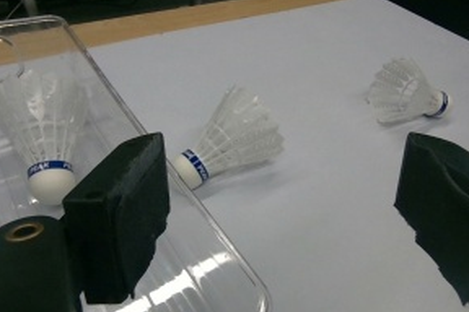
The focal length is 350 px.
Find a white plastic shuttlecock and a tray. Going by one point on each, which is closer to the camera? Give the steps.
White plastic shuttlecock: at (404, 96), depth ≈ 35.1 cm
Tray: at (197, 311), depth ≈ 19.7 cm
Compare the depths: 19.7 < 35.1
Answer: tray
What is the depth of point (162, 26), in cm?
45.8
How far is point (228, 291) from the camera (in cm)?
20.8
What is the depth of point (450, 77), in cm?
44.4
